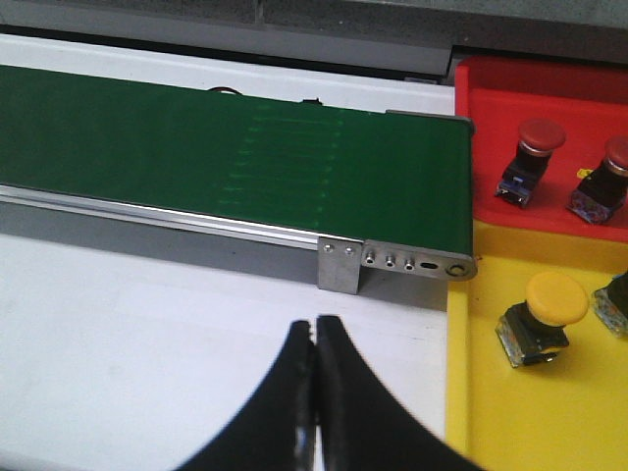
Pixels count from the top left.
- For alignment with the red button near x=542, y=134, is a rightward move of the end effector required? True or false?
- True
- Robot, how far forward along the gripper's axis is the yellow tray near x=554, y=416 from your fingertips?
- 6.6 in
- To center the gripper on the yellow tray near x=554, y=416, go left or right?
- Right
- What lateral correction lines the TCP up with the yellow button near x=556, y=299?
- Right by 5.9 in
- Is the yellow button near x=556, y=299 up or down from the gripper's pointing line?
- Down
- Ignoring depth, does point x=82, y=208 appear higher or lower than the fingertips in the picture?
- Higher
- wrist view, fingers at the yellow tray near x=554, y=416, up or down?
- Down
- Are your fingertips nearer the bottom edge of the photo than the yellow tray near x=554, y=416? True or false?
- False
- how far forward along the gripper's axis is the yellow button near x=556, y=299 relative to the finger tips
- 6.8 in
